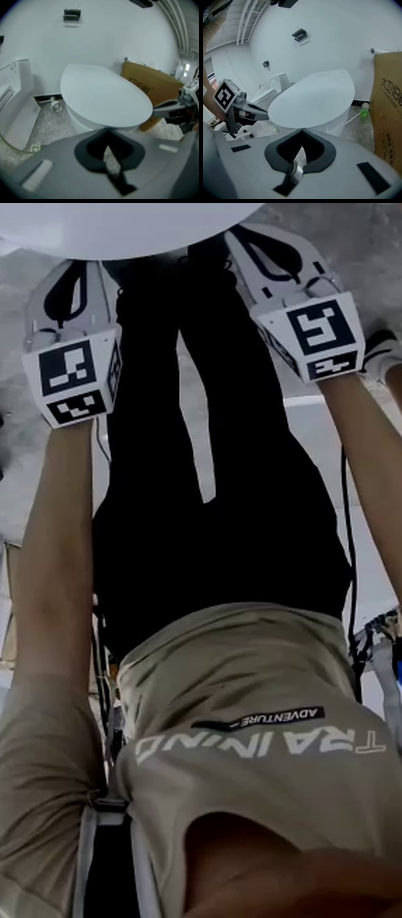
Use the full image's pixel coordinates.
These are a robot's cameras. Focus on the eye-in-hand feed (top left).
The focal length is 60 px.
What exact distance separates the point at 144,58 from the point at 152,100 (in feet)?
3.04

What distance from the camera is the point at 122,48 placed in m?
0.62

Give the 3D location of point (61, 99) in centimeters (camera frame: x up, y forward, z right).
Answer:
(-0.2, 82.1, -57.8)

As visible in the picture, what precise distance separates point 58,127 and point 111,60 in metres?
1.00

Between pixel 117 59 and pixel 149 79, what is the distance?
0.52 metres

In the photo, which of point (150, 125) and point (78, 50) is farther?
point (78, 50)

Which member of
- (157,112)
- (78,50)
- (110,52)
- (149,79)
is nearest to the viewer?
(157,112)

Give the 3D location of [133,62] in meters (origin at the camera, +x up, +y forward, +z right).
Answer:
(0.468, 0.588, 0.419)

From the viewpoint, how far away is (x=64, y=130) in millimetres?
485

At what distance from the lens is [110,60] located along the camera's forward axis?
699mm

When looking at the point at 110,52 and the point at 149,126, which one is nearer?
the point at 149,126

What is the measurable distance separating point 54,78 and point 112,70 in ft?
2.58

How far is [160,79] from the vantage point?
1.112ft

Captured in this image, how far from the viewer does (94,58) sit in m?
0.64

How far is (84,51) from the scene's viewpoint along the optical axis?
0.56 m

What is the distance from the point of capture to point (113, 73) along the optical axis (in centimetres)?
43.2

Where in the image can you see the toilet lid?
(104, 101)

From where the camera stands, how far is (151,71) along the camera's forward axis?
40.8 centimetres
